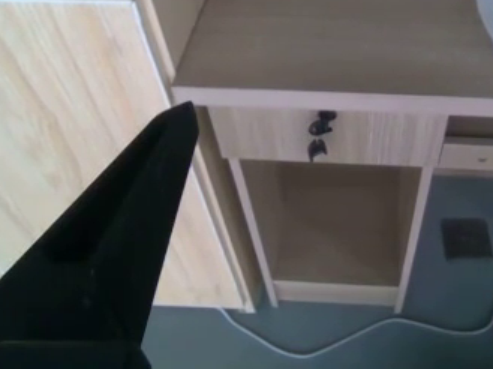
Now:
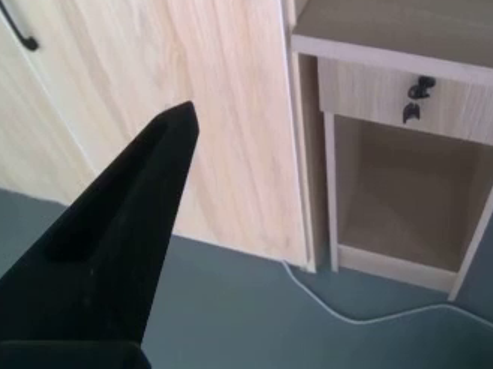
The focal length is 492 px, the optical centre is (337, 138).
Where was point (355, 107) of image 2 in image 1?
[258, 149]
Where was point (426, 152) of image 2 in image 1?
[349, 165]
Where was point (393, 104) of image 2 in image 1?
[296, 142]
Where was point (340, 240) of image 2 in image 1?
[274, 276]
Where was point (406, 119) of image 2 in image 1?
[313, 155]
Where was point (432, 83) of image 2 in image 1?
[333, 116]
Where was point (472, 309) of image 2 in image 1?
[420, 318]
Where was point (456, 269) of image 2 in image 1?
[396, 283]
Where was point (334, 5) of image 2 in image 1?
[217, 45]
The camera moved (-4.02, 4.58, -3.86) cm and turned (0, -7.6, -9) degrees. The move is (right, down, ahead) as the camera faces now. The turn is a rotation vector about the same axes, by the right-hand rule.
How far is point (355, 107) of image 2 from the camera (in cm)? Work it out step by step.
In image 1: (258, 149)
Lens distortion: small
Without the rotation = (258, 149) rotated by (0, 7.6, 9) degrees = (323, 142)
Disparity in y = 142 - 107 = 35 px
Pixels from centre = 142 - 138 = 4 px
Depth = (focal length * move down - pixels from centre * move ahead) / disparity = (492 * 4.58 - 4 * (-3.86)) / 35 = (2253.36 - (-15.44)) / 35 = 2268.8 / 35 = 64.8 cm
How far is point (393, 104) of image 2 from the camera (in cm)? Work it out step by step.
In image 1: (296, 142)
Lens distortion: small
Without the rotation = (296, 142) rotated by (0, 7.6, 9) degrees = (361, 141)
Disparity in y = 141 - 104 = 37 px
Pixels from centre = 141 - 138 = 3 px
Depth = (focal length * move down - pixels from centre * move ahead) / disparity = (492 * 4.58 - 3 * (-3.86)) / 37 = (2253.36 - (-11.58)) / 37 = 2264.94 / 37 = 61.2 cm
